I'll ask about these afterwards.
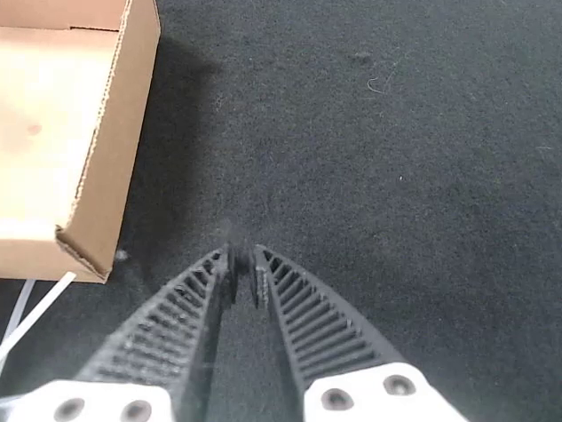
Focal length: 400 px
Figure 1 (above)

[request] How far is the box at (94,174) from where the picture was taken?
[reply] around 5.8 in
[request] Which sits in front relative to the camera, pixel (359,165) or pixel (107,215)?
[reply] pixel (107,215)
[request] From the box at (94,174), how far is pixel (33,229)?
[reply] around 1.2 in
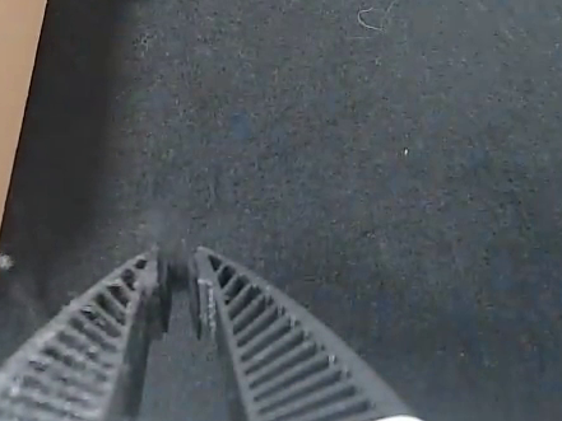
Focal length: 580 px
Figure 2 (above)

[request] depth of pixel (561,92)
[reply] around 9.2 in
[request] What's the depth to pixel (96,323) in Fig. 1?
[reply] around 6.6 in
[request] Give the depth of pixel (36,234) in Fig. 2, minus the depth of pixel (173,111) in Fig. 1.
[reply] -1.4 in
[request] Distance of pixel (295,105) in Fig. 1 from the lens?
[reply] around 8.8 in
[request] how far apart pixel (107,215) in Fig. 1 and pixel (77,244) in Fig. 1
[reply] around 1.1 in
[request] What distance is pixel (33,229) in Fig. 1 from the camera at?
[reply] around 5.0 in
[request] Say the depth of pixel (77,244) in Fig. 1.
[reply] around 5.5 in
